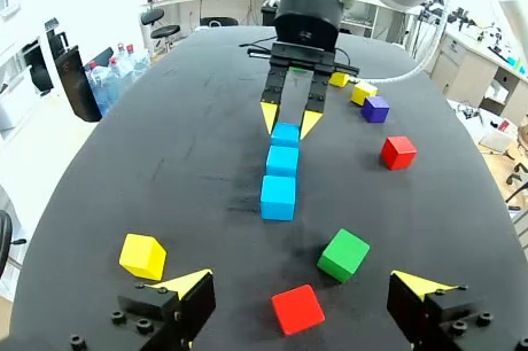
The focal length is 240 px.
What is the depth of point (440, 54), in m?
1.649
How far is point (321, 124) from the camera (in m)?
0.332
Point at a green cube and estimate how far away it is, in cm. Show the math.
Position in the image: (343, 254)
Opposite edges: (326, 246), (360, 267)
Size in pixels = √((360 − 326)² + (267 − 246)²) = 40 px
Actual size ≈ 3.2 cm
Depth = focal length × actual size / size in pixels = 240 × 3.2 / 40 = 19.2 cm
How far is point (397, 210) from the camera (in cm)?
25.2
